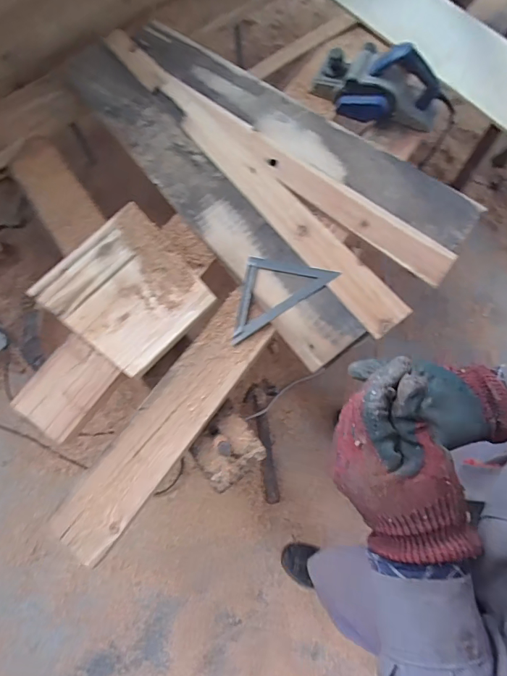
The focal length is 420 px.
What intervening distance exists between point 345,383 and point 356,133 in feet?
2.553

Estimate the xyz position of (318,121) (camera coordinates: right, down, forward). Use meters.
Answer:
(0.169, -0.565, 1.092)

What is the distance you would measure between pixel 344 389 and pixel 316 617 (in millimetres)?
708

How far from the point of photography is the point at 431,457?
29.2cm

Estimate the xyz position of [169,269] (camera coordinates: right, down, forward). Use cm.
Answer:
(-19.0, -15.6, 95.3)

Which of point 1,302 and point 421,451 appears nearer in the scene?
point 421,451

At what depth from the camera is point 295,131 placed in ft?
3.519

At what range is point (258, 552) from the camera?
1302 mm

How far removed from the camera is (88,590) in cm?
126.1

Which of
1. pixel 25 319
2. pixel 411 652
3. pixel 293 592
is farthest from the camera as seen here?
pixel 25 319

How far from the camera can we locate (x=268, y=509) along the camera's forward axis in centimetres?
133.2

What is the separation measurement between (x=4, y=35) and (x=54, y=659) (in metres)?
1.738

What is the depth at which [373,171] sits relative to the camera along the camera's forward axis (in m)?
1.024

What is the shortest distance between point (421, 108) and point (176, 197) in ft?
2.183

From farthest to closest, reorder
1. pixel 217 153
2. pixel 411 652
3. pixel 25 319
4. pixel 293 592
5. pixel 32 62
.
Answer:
pixel 25 319 > pixel 293 592 > pixel 32 62 > pixel 217 153 > pixel 411 652

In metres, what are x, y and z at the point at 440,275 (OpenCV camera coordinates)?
(0.422, -0.142, 0.948)

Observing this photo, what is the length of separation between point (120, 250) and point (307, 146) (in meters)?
0.534

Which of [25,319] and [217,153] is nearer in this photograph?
[217,153]

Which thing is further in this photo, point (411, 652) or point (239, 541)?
point (239, 541)

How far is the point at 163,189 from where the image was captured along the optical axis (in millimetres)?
1029

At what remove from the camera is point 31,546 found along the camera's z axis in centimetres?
128.1

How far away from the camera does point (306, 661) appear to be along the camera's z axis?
1.254 metres

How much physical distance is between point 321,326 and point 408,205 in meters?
0.379
